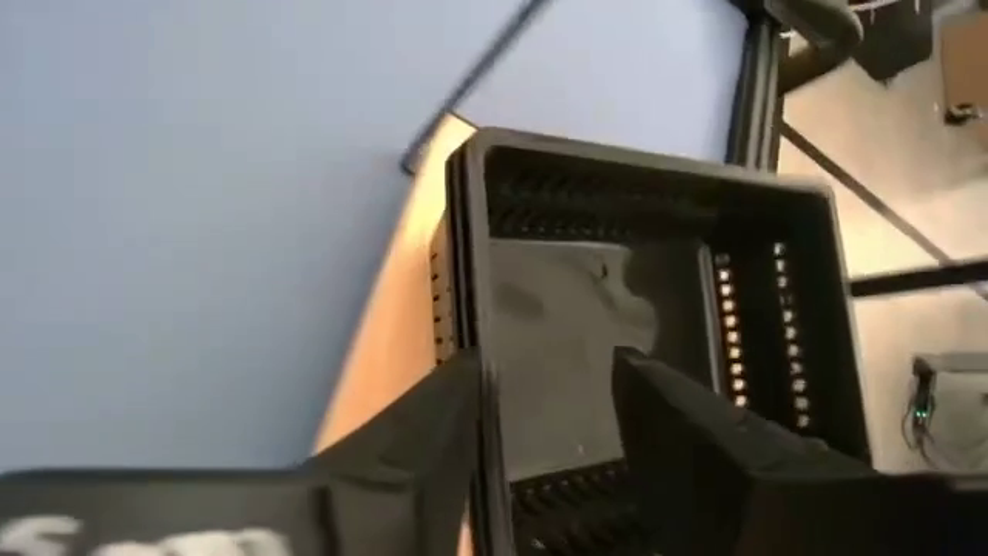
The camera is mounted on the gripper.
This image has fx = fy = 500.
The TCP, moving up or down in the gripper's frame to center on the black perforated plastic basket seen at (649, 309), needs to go 1.2 inches down.
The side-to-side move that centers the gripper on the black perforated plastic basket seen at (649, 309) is 2.2 inches to the right.
